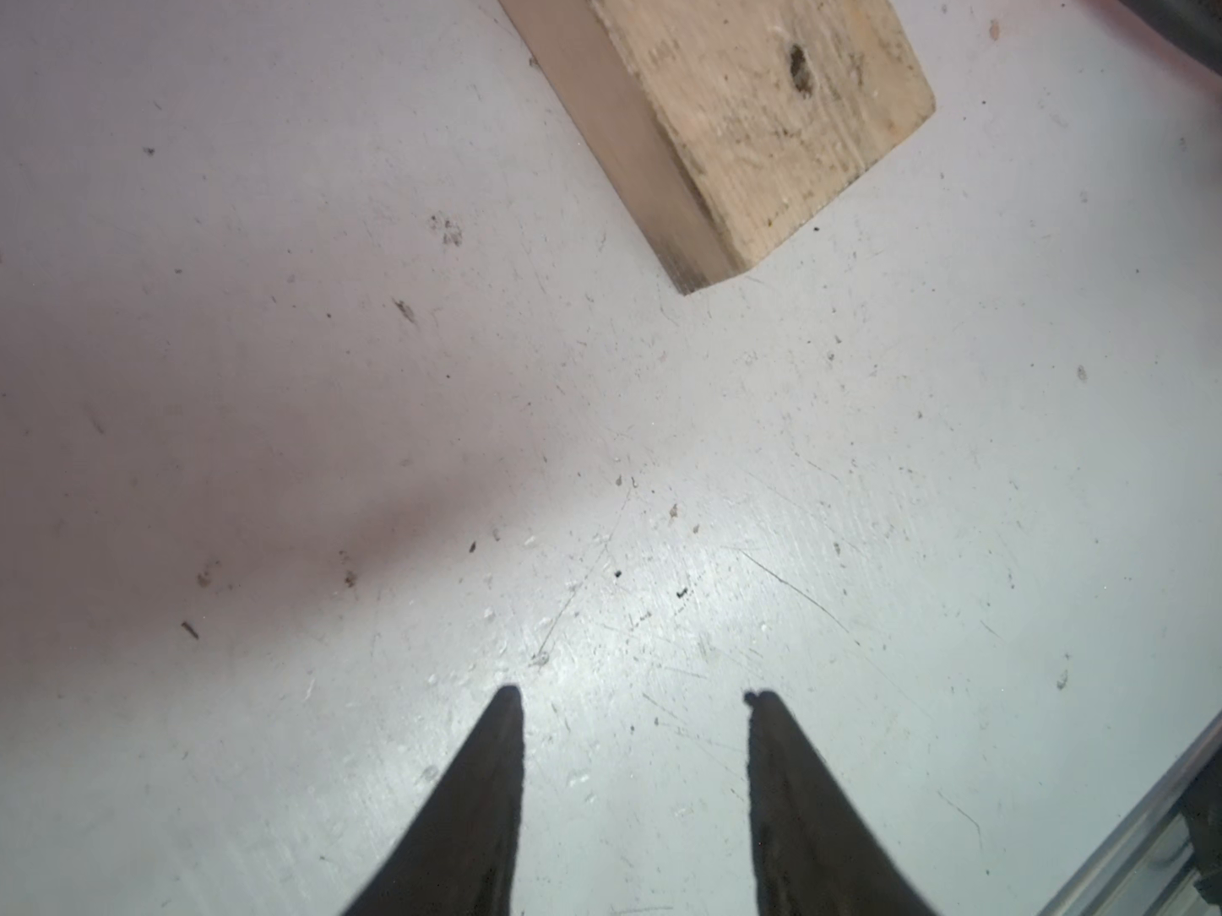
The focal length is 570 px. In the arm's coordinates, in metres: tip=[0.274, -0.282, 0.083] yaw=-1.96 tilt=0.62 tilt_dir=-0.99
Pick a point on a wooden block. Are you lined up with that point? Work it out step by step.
Wooden block: at (708, 27)
Going straight down, the gripper lands at: (539, 599)
Gap right in the image ≈ 0.033 m
Gap up in the image ≈ 0.136 m
Image right, in the arm's axes = (cos(yaw), sin(yaw)) = (cos(-1.96), sin(-1.96)) = (-0.379, -0.925)
Image up, in the arm's axes = (-sin(yaw), cos(yaw)) = (0.925, -0.379)
Move = gap right × image right + gap up × image up = 0.033 × (-0.379, -0.925) + 0.136 × (0.925, -0.379) = (0.113, -0.082) m
Target = tip + move = (0.274, -0.282) + (0.113, -0.082) = (0.387, -0.364) m
Distance to move = √(0.113² + (-0.082)²) = 0.140 m
Lined up (within 0.02 m)? 0.140 ≥ 0.02, so no
